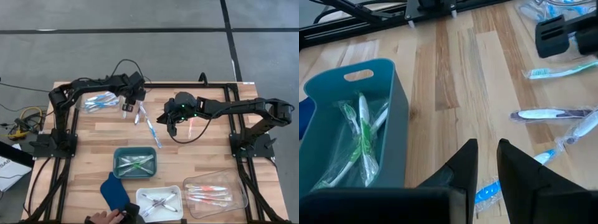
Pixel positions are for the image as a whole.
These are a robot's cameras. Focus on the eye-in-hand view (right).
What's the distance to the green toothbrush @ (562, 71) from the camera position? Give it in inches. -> Approximately 12.1 inches.
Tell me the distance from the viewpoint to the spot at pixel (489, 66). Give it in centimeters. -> Approximately 35.9 centimeters.
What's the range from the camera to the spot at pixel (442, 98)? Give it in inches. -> Approximately 13.5 inches.
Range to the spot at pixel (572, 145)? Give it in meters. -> Approximately 0.240 meters.
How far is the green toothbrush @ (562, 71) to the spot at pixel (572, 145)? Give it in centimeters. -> Approximately 12.9 centimeters.
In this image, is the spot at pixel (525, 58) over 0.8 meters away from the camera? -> No.
